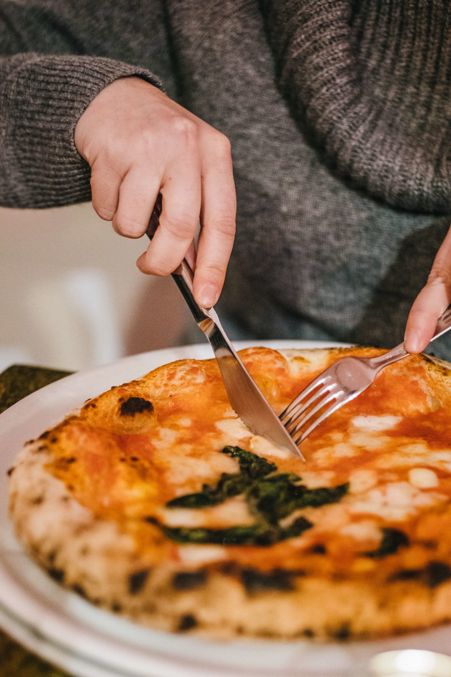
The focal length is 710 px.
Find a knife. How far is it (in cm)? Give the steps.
Pixel: (229, 360)
Endpoints: (152, 212), (304, 460)
Apparent span = sqrt((304 - 152)^2 + (460 - 212)^2) = 291 px
Physical span ≈ 16.5 cm
Distance = focal length * physical span / apparent span = 710 * 16.5 / 291 = 40.3 cm
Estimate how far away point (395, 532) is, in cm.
32.2
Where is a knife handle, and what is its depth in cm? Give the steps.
Pixel: (182, 268)
Endpoints: (158, 194), (203, 322)
Apparent span = sqrt((203 - 158)^2 + (322 - 194)^2) = 136 px
Physical span ≈ 8.0 cm
Distance = focal length * physical span / apparent span = 710 * 8.0 / 136 = 41.8 cm
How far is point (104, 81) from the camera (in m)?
0.445
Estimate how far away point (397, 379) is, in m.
0.443
